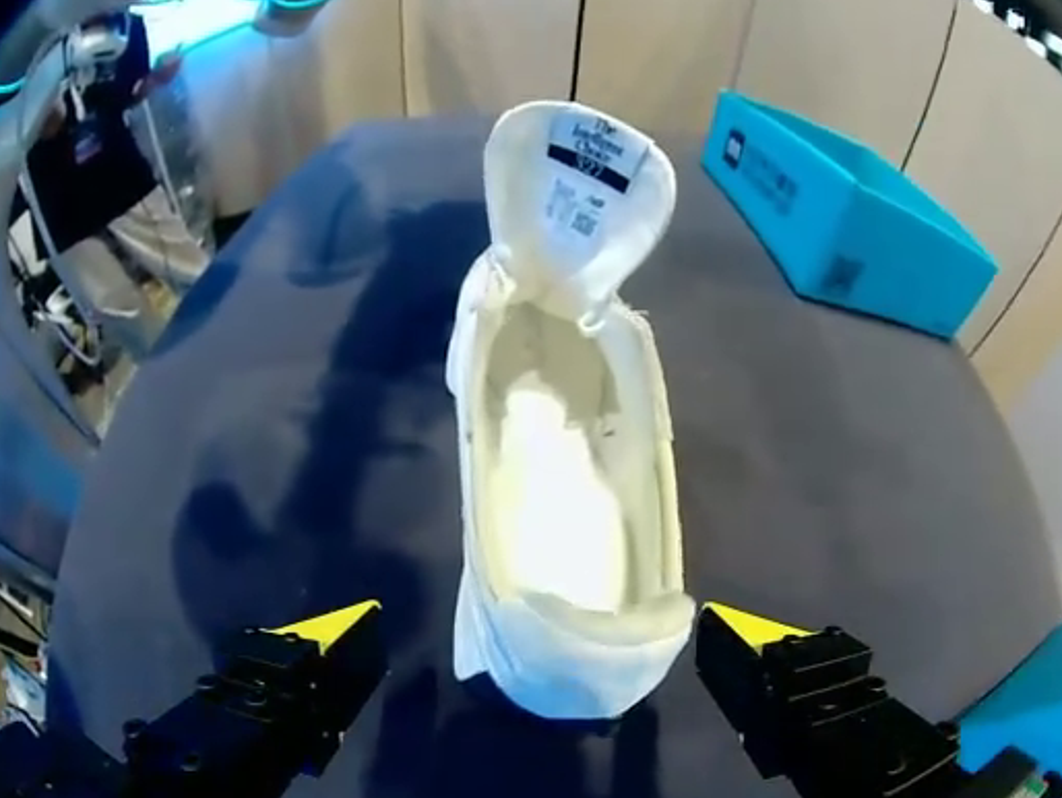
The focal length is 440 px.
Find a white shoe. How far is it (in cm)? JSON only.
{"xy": [604, 207], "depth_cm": 15.4}
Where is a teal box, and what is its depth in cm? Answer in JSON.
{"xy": [860, 242], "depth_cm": 29.8}
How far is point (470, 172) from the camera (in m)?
0.465
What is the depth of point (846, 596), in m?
0.209
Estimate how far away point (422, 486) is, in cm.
23.3
